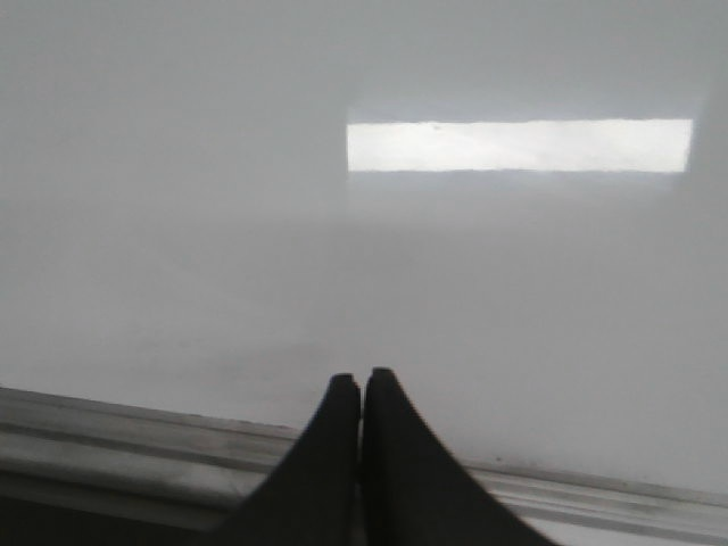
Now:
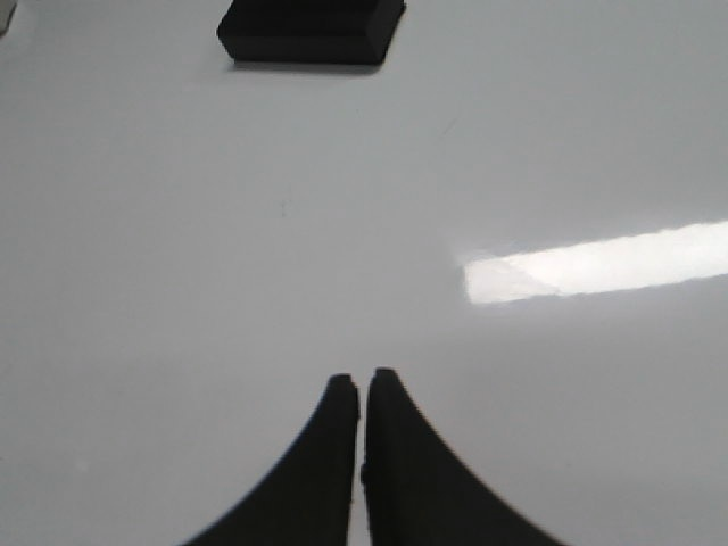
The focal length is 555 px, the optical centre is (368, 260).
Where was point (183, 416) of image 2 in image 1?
out of view
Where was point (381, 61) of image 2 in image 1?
out of view
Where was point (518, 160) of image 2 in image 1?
out of view
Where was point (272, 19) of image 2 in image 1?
out of view
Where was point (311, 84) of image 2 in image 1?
out of view
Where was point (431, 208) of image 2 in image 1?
out of view
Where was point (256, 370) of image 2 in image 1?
out of view
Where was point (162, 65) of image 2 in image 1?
out of view
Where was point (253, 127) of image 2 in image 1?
out of view
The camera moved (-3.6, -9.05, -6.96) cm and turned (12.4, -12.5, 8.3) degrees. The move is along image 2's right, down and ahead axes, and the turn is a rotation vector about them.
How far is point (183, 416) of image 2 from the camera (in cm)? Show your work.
In image 1: out of view, so can't triangulate
Depth by eye ≈ 30.6 cm
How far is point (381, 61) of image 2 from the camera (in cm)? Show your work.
In image 1: out of view, so can't triangulate
Depth by eye ≈ 38.5 cm
